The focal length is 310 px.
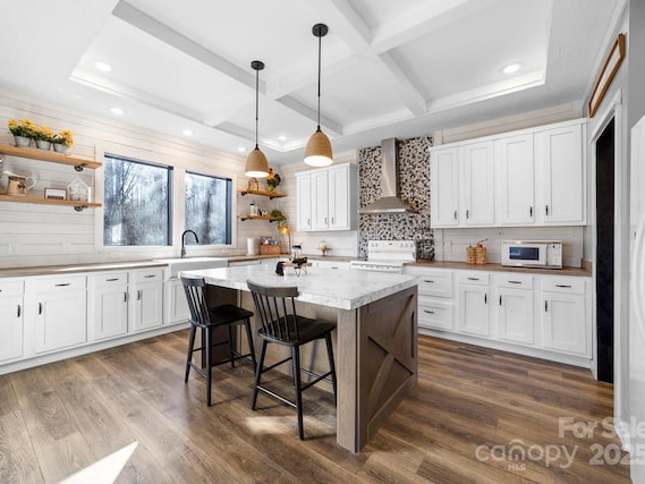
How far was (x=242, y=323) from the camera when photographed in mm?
2942

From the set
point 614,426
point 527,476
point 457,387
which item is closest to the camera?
point 527,476

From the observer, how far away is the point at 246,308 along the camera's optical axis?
9.85 ft

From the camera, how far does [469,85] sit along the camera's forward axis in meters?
3.45

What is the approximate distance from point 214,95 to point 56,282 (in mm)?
2599

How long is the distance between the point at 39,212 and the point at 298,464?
3.72 metres

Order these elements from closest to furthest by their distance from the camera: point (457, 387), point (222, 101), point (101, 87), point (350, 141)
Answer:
point (457, 387) < point (101, 87) < point (222, 101) < point (350, 141)

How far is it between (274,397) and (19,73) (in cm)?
375

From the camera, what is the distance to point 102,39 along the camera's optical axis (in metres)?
2.53

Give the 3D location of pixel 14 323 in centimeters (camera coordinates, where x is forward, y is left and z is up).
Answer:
(273, 285, -75)

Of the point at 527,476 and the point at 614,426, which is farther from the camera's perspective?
the point at 614,426

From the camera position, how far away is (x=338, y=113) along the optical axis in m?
4.17

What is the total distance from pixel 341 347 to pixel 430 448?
792mm

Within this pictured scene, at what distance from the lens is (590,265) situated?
3130 mm

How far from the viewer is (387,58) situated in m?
2.75

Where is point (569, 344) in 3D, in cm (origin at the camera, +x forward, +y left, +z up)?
(304, -238, -99)

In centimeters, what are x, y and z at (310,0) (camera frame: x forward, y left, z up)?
(200, 9, 158)

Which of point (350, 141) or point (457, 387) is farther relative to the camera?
point (350, 141)

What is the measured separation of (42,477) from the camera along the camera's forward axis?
1558 mm

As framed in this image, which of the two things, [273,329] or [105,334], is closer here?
[273,329]

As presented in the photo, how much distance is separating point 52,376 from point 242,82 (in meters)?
3.29

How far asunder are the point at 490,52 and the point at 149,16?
2907 millimetres

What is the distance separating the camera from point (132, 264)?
358cm
